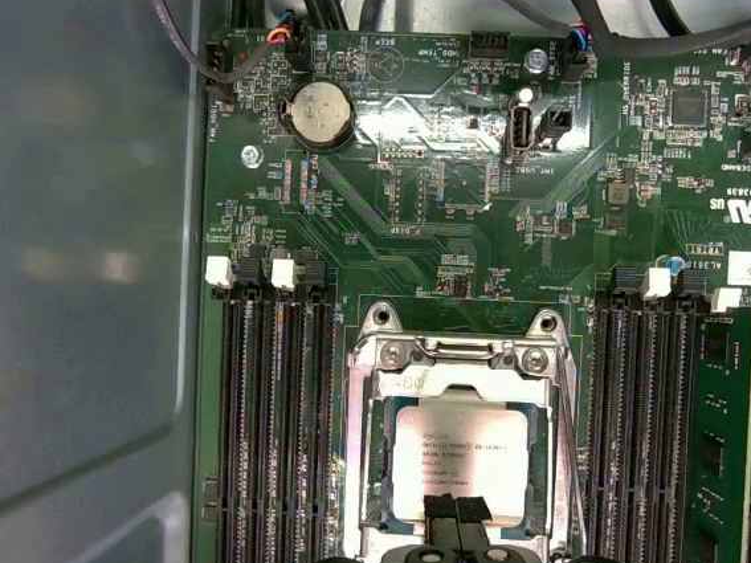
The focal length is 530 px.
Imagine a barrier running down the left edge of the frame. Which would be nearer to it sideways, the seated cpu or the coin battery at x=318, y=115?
the coin battery
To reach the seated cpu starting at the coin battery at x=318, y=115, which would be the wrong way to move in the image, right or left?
left
